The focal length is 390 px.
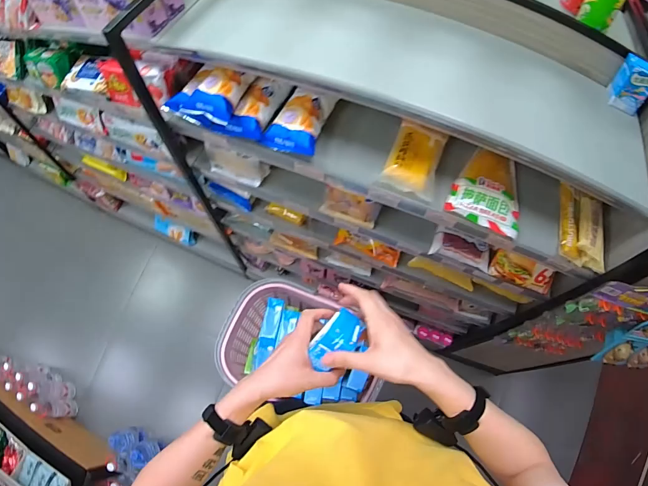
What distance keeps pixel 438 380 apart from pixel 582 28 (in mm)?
672

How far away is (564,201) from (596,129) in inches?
6.81

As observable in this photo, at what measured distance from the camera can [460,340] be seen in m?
1.421

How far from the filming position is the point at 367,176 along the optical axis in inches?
26.29

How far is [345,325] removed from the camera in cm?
51.5

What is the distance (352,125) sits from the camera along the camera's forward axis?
0.702 meters

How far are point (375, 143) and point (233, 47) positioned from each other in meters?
0.311

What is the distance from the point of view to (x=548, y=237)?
63.8 centimetres

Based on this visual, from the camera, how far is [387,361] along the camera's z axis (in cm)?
45.5

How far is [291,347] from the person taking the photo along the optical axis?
50.7 cm

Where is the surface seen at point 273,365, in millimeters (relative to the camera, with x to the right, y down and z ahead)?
(-65, 164, 492)

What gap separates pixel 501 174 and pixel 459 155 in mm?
89

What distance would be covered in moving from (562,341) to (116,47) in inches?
45.10

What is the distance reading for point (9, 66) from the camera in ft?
2.479

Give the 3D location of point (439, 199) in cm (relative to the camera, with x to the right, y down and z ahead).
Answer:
(20.4, -7.4, 65.2)

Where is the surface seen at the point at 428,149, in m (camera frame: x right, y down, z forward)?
(0.185, -0.160, 0.643)

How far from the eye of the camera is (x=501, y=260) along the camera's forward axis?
2.479 feet

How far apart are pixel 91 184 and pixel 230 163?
3.535 ft
